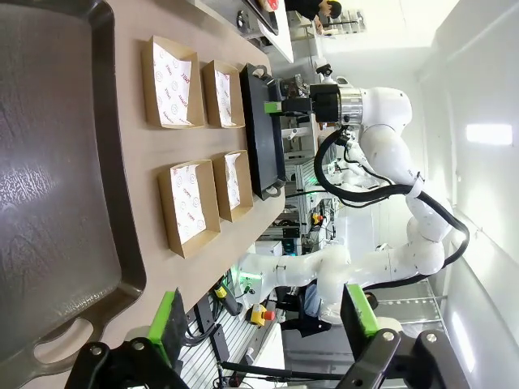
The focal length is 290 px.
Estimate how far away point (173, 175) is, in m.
0.467
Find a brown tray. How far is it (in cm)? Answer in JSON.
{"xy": [70, 261], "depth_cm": 27.0}
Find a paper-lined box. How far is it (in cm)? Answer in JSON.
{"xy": [186, 184], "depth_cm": 50.7}
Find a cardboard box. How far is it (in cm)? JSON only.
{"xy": [186, 249], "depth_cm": 48.8}
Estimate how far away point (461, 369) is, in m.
0.067
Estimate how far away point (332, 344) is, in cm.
330.0
